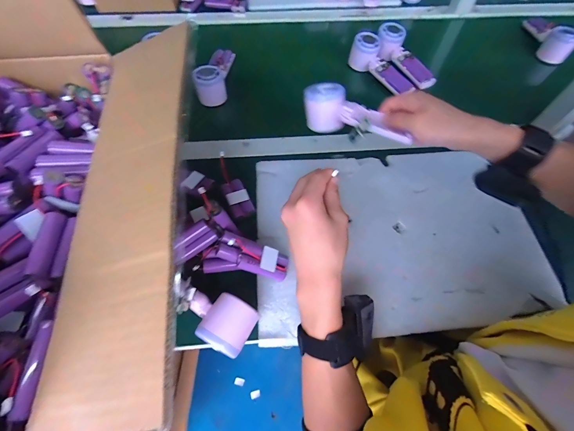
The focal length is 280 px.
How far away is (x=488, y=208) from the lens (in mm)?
427

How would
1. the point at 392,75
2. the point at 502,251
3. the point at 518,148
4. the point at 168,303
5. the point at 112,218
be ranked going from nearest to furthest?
the point at 168,303 < the point at 112,218 < the point at 518,148 < the point at 502,251 < the point at 392,75

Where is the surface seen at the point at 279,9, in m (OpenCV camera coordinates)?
(-0.018, -0.516, 0.711)

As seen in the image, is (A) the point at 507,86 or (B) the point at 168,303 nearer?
(B) the point at 168,303

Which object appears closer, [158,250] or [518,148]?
[158,250]

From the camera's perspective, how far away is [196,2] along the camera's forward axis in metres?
0.718

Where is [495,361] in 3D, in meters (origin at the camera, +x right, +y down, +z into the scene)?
(0.196, 0.137, 0.267)

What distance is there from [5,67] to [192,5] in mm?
504

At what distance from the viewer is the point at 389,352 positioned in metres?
0.461

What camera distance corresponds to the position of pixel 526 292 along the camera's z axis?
38.1 cm

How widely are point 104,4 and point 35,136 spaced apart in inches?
22.58

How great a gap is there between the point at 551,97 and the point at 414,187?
1.846 ft

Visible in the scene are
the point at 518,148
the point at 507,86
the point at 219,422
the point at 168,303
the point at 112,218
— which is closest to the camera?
the point at 168,303

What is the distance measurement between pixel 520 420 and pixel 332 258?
170 mm

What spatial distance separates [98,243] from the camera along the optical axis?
227 millimetres

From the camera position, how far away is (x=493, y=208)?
424 millimetres

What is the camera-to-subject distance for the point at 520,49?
0.677m

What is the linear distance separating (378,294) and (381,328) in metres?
0.043

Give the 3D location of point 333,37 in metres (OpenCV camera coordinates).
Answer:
(0.128, -0.484, 0.774)

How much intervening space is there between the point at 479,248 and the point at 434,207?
84mm

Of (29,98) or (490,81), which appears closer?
(29,98)

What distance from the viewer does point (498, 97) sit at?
773mm

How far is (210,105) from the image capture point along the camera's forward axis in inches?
21.51
